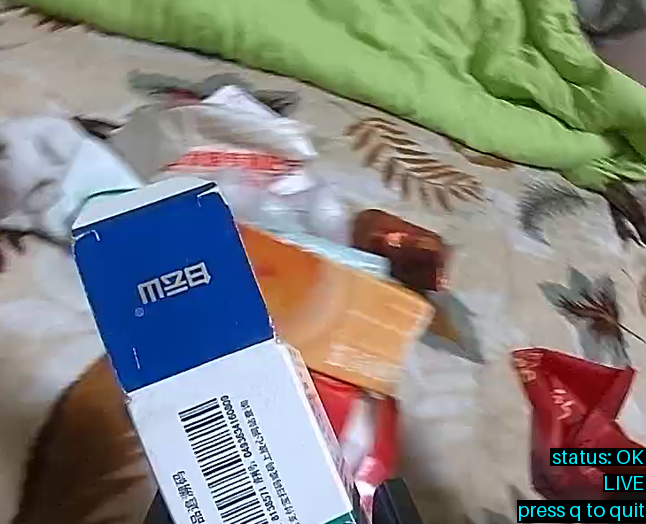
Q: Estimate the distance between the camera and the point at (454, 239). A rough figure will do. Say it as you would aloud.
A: Forty-one centimetres
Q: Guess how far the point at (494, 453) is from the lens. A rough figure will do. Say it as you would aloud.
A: Twenty-seven centimetres
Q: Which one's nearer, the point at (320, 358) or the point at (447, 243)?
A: The point at (320, 358)
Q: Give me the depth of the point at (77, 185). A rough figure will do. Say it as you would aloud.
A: Twenty-five centimetres
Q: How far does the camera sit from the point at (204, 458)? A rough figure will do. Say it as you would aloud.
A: Ten centimetres
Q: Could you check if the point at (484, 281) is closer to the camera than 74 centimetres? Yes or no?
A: Yes
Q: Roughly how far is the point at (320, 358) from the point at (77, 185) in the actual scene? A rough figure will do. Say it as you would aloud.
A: Fifteen centimetres
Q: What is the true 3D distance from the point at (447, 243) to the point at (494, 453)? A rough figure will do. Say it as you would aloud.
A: Eighteen centimetres
